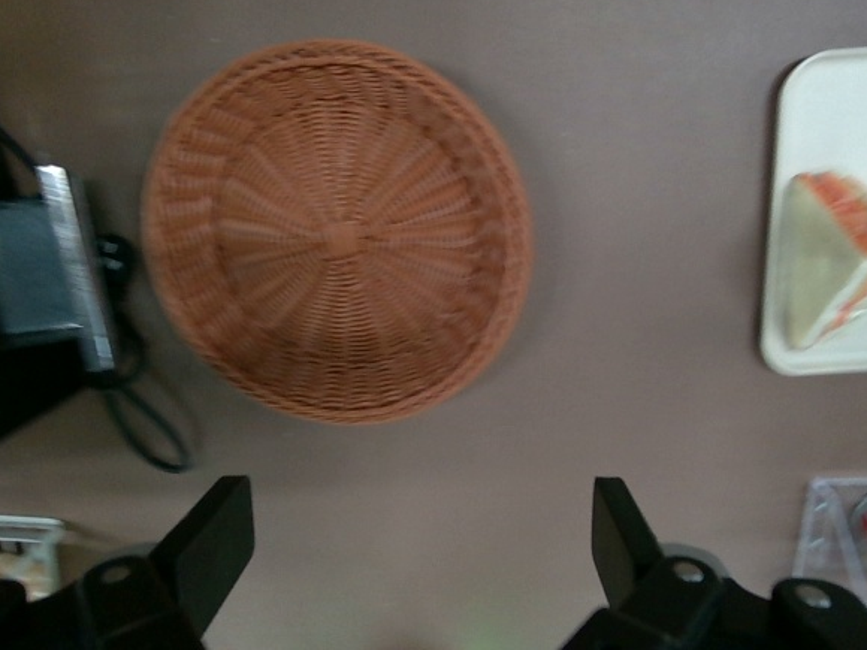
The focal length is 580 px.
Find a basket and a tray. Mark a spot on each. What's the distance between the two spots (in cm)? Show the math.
Basket: at (338, 245), depth ≈ 48.3 cm
Tray: at (860, 111), depth ≈ 45.5 cm
Gap across the image ≈ 43.1 cm
Depth gap = 48.3 − 45.5 = 2.8 cm
Total distance = √(gap across the image² + depth gap²) = √(43.1² + 2.8²) = 43.2 cm
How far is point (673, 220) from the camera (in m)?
0.48
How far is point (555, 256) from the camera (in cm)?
49.2
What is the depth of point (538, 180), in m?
0.47
